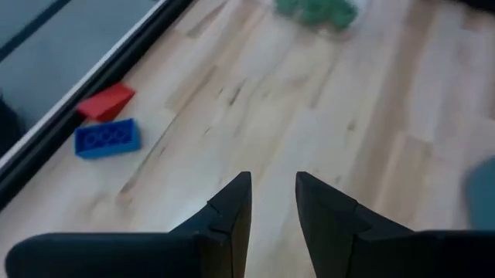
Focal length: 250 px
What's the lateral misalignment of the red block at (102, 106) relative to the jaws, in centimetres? left 18.7 centimeters
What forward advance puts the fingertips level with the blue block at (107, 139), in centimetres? 17.1 centimeters
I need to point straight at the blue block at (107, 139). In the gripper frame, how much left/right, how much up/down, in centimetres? left 17.4 centimeters / down 4.0 centimeters
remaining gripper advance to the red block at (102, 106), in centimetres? 19.6 centimeters
